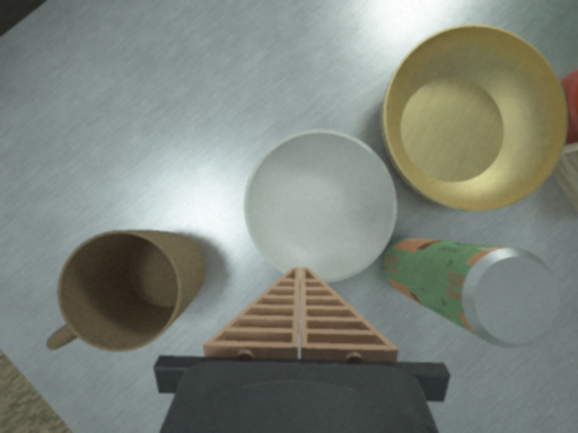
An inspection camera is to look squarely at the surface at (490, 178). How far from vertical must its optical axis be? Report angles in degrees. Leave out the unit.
34
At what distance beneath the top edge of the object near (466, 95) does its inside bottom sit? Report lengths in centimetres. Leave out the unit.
4
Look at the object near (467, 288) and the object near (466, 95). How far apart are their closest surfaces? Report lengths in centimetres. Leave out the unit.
3
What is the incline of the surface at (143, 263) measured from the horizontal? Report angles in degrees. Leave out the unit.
0
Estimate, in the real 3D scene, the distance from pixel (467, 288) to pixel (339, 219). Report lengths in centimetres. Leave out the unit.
14
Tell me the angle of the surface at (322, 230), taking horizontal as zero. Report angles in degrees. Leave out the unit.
0
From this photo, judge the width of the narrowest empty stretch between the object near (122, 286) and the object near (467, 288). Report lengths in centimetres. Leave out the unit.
16
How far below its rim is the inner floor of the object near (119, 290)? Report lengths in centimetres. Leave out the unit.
9
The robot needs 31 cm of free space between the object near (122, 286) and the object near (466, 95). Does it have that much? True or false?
false
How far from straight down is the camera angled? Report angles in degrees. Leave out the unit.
3
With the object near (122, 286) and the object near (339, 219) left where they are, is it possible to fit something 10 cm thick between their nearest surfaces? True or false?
false
